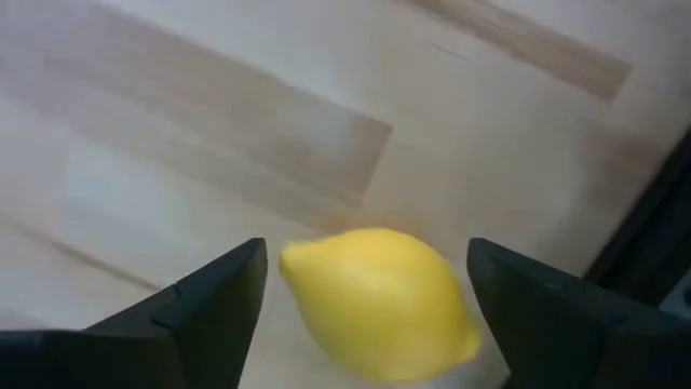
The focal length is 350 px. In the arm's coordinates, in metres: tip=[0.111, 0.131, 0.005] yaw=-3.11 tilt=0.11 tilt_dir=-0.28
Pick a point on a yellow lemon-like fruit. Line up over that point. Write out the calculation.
Yellow lemon-like fruit: at (375, 285)
Spot straight below the gripper: (377, 252)
Error right in the picture ≈ 0.000 m
Error up in the picture ≈ -0.007 m
Picture right, in the arm's axes = (cos(yaw), sin(yaw)) = (cos(-3.11), sin(-3.11)) = (-1.000, -0.032)
Picture up, in the arm's axes = (-sin(yaw), cos(yaw)) = (0.032, -1.000)
Move = error right * picture right + error up * picture up = 0.000 * (-1.000, -0.032) + (-0.007) * (0.032, -1.000) = (0.000, 0.007) m
New position = tip + move = (0.111, 0.131) + (0.000, 0.007) = (0.111, 0.138) m
Length of the move = sqrt(0.000^2 + 0.007^2) = 0.007 m
Lined up to begin with (within 0.02 m)? 0.007 < 0.02, so yes
